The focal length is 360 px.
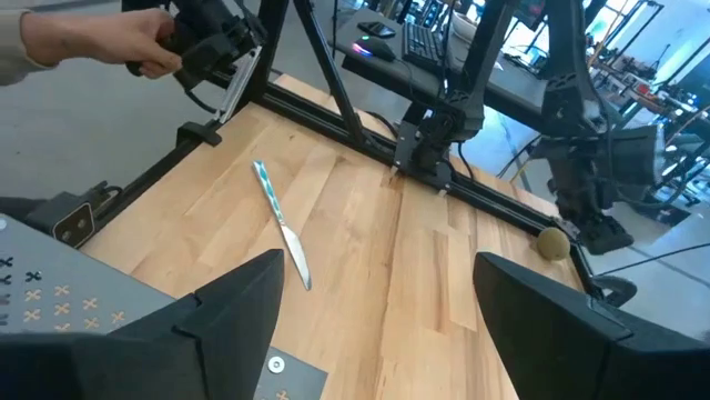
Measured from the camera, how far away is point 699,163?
3.701m

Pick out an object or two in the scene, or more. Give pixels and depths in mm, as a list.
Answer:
- knife (280, 226): 492 mm
- olive-brown oval fruit (551, 243): 697 mm

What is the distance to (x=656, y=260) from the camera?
9.873 feet

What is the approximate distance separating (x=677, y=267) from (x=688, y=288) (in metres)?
0.291

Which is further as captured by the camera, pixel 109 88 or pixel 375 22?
pixel 109 88

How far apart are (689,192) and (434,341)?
491.9cm

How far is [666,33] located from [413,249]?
202.36 inches

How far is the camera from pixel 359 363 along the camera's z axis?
15.40 inches

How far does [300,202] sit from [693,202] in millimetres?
5073

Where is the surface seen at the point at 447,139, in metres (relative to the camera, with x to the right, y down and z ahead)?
(0.178, -0.118, 0.670)

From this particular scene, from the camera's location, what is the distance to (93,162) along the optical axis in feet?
4.953

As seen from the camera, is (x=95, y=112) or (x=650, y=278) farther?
(x=650, y=278)

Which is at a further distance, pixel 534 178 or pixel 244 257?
pixel 534 178

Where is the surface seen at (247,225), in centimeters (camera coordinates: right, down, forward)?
(-13.7, 2.9, 47.2)

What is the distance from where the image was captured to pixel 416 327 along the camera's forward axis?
1.500 ft

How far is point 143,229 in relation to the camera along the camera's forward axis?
1.334ft

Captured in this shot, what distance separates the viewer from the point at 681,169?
3681 millimetres

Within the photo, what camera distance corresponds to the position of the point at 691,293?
9.220 ft
